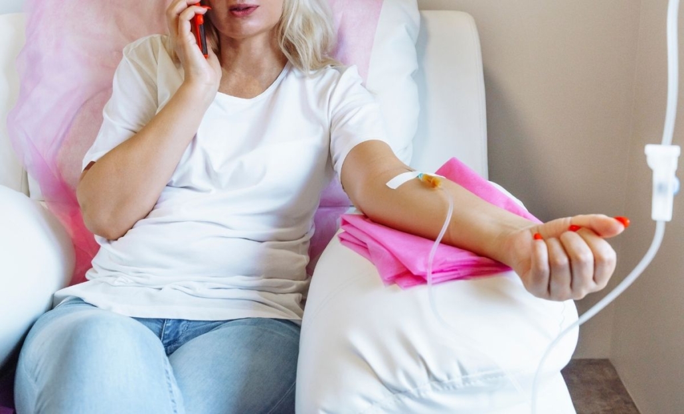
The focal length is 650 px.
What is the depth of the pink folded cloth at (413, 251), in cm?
84.9
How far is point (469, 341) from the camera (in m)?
0.736
